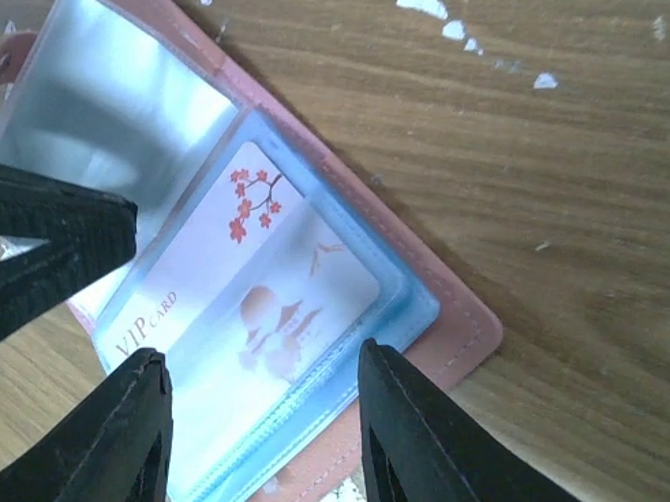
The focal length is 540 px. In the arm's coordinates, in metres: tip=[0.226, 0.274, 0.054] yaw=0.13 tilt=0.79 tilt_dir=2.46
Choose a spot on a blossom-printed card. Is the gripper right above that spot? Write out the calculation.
Blossom-printed card: pixel (250, 201)
Going straight down, the gripper lands at: (344, 346)
Offset right in the picture ≈ -0.027 m
Offset up in the picture ≈ 0.035 m
Picture right, in the arm's axes = (cos(yaw), sin(yaw)) = (cos(0.13), sin(0.13)) = (0.992, 0.130)
Picture up, in the arm's axes = (-sin(yaw), cos(yaw)) = (-0.130, 0.992)
Move = offset right * picture right + offset up * picture up = -0.027 * (0.992, 0.130) + 0.035 * (-0.130, 0.992) = (-0.031, 0.031) m
Goal = tip + move = (0.226, 0.274) + (-0.031, 0.031) = (0.195, 0.305) m
Length of the move = sqrt((-0.031)^2 + 0.031^2) = 0.044 m
Lined up (within 0.02 m)? 0.044 >= 0.02, so no
